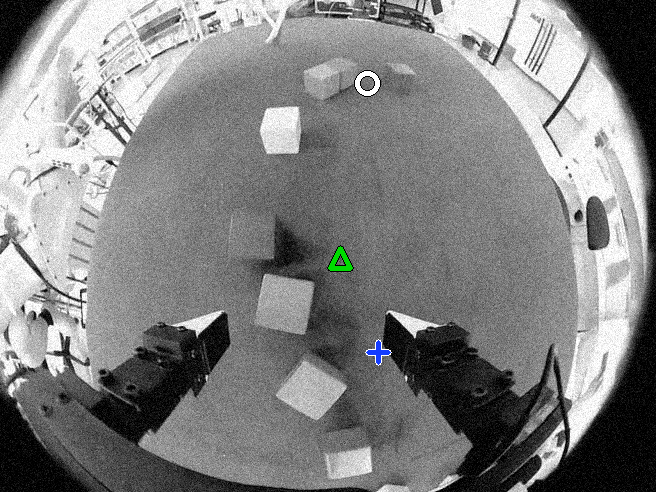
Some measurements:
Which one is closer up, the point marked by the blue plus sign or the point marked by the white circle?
The point marked by the blue plus sign.
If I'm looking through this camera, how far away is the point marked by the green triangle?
0.154 m.
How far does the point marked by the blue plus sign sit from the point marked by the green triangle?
0.074 m.
